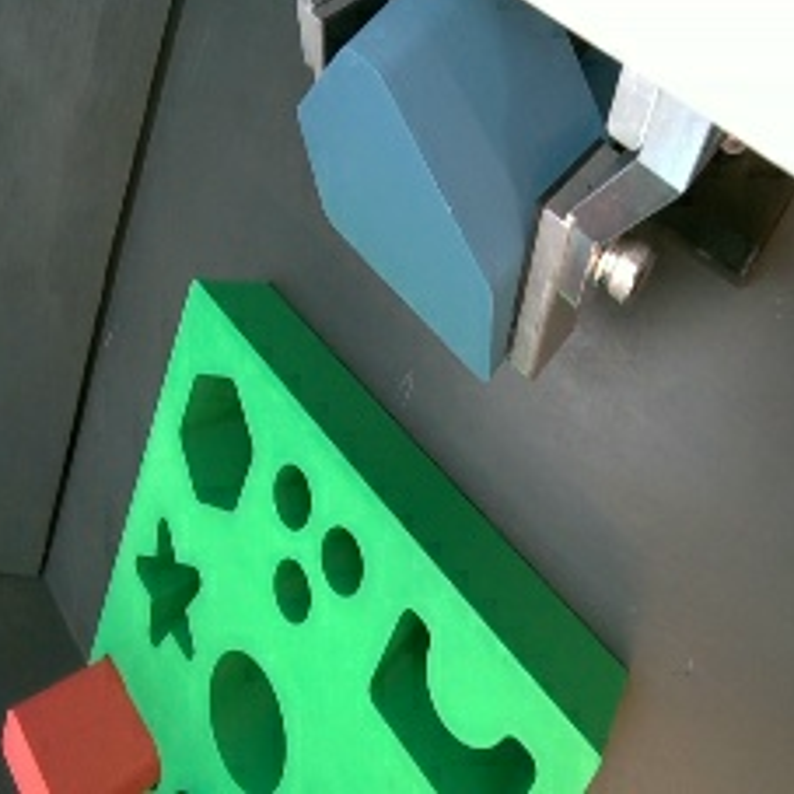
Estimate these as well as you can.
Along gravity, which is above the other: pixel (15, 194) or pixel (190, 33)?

pixel (15, 194)

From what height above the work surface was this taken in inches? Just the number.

8.8

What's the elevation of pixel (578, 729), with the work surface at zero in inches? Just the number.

1.9

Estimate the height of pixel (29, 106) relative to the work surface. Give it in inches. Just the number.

2.2

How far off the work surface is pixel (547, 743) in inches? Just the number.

1.9

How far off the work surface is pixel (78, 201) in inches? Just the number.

1.1

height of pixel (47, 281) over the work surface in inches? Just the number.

1.3

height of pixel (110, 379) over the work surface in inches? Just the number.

0.0

